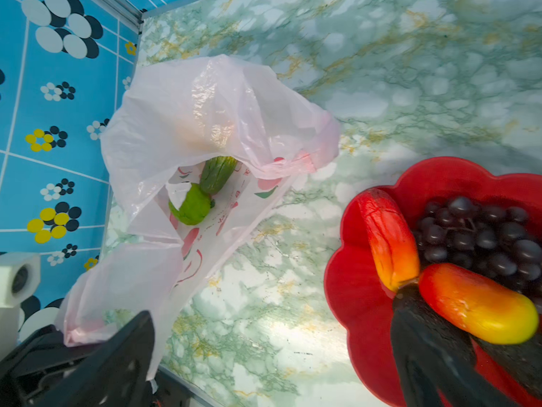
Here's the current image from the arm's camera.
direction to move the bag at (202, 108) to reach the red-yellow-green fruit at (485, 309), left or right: right
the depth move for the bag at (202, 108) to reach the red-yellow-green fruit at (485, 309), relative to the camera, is closer
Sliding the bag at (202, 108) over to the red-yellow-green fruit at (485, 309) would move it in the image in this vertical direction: down.
